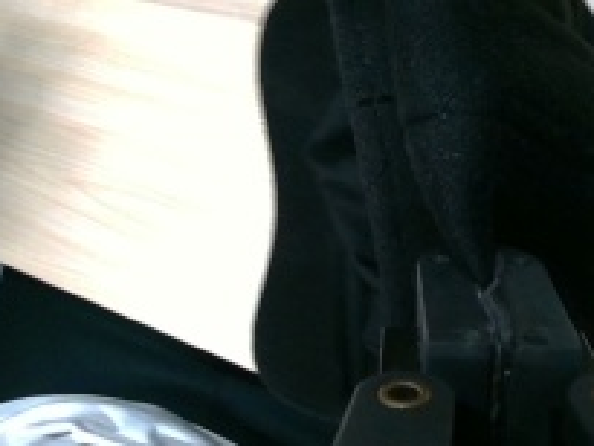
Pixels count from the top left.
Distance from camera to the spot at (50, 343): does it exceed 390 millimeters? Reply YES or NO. YES
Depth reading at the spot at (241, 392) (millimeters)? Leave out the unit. 467
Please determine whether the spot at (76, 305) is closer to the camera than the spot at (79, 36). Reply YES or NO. NO
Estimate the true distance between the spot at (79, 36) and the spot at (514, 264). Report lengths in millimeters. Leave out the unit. 397
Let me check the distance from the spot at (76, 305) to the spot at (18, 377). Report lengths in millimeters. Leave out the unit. 80
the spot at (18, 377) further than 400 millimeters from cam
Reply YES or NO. YES
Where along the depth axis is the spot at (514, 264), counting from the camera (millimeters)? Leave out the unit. 106
